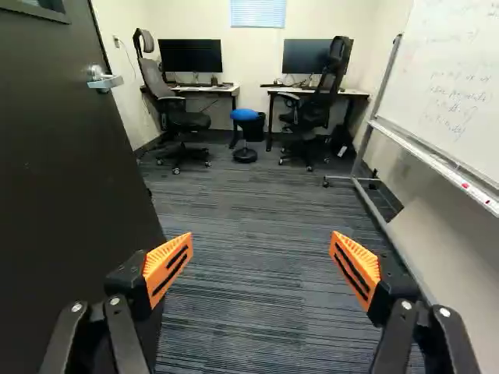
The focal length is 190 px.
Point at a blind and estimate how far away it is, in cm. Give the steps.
Location: (258, 12)
Edges: (230, 14), (284, 14)
Size in pixels = 284 - 230 = 54 px
Actual size ~ 69.4 cm
Depth = focal length * actual size / size in pixels = 190 * 69.4 / 54 = 244.2 cm
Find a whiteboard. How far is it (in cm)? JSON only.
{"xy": [451, 85], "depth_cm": 85.5}
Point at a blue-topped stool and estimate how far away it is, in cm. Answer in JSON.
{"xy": [245, 114], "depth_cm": 207.0}
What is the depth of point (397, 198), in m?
1.641
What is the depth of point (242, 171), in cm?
219.5
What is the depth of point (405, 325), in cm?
9.2
